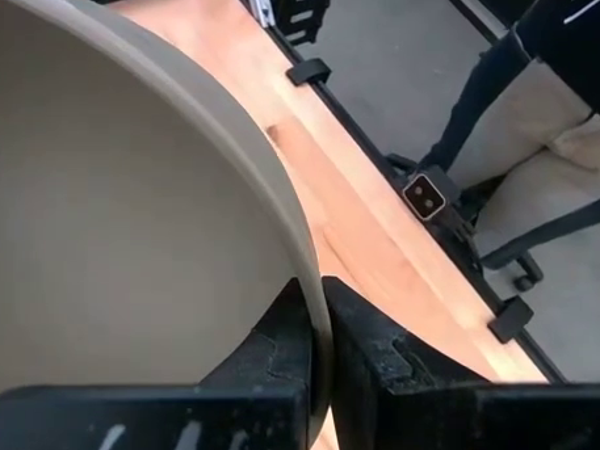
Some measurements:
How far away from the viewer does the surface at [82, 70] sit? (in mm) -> The surface at [82, 70] sits about 108 mm away.
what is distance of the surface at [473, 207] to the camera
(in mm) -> 872 mm, roughly.
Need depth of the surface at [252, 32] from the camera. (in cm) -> About 57.7 cm.
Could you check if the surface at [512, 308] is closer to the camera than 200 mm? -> no
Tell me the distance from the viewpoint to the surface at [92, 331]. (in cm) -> Estimated at 14.7 cm.
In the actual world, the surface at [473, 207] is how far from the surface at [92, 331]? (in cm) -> roughly 84.2 cm
